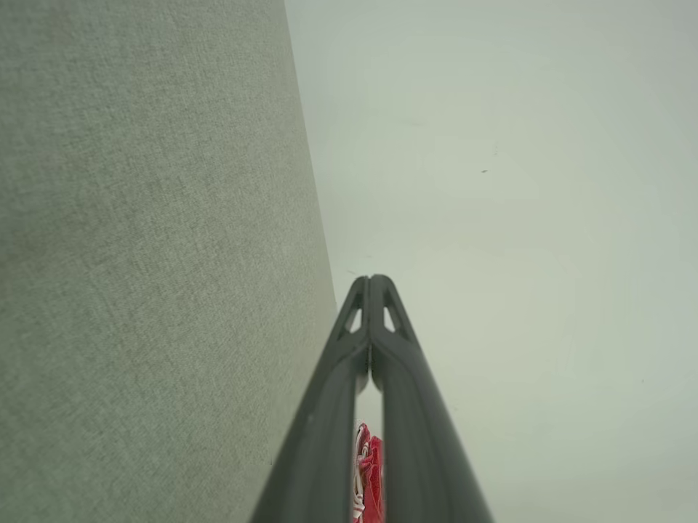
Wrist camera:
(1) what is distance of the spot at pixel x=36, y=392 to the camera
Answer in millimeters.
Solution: Roughly 125 mm from the viewpoint.
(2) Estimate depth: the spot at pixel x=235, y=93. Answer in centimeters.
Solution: It's about 27.5 cm away.
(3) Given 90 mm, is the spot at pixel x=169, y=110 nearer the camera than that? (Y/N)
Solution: N
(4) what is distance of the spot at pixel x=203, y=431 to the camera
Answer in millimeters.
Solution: About 209 mm from the camera.
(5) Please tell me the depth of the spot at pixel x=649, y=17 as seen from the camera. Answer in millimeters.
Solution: About 393 mm from the camera.
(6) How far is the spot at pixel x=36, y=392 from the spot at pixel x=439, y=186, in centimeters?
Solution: Close to 49.1 cm.
